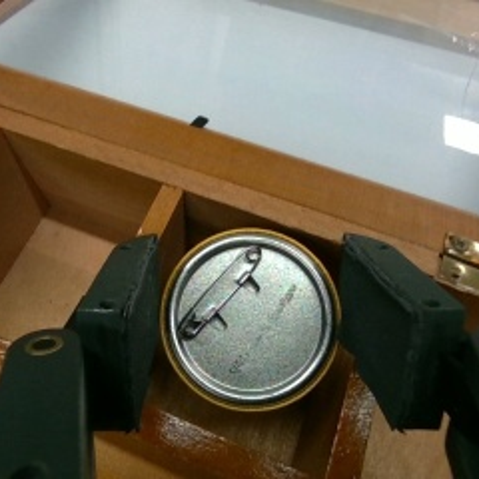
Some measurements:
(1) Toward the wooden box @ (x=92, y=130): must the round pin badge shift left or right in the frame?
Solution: left
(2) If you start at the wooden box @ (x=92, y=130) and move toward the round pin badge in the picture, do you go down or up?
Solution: down
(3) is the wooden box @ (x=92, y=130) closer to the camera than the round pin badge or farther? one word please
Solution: farther
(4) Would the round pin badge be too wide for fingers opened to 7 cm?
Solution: No
